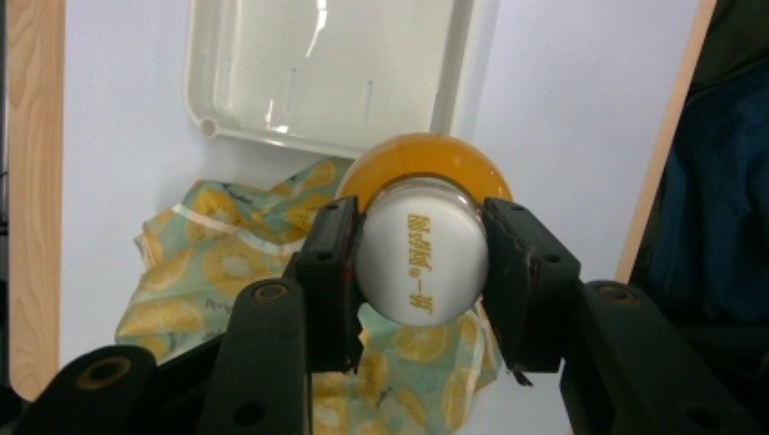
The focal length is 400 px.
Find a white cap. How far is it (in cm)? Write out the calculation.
Location: (423, 251)
Opposite edges: (358, 251), (486, 251)
Size in pixels = 486 - 358 = 128 px
Real size: about 3.0 cm
Distance from the camera = focal length * real size / size in pixels = 400 * 3.0 / 128 = 9.4 cm
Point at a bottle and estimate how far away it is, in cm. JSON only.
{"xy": [423, 180], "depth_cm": 10.5}
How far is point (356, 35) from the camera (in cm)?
30.8
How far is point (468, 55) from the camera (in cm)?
30.1
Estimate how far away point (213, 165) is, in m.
0.342
